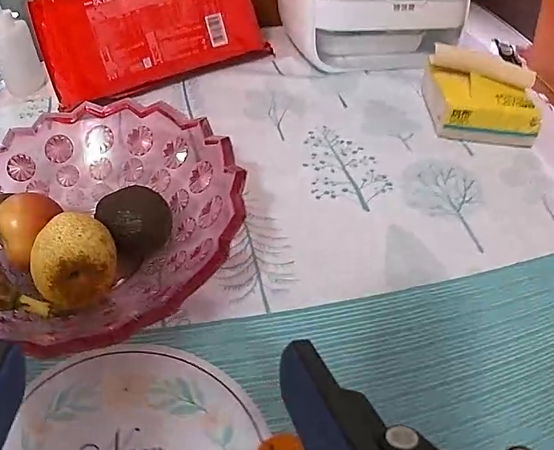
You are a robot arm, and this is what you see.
Q1. Which one is deeper in the image, the spot at pixel [531, 169] or the spot at pixel [124, 374]?
A1. Out of the spot at pixel [124, 374] and the spot at pixel [531, 169], the one further from the camera is the spot at pixel [531, 169].

Q2. What distance is the tree-patterned desk at [411, 191] from the camera at?
A2. The tree-patterned desk at [411, 191] has a depth from the camera of 0.440 metres.

Q3. Tell me the distance from the viewpoint to the spot at pixel [86, 150].
A3. The picture puts the spot at pixel [86, 150] at a depth of 0.416 metres.

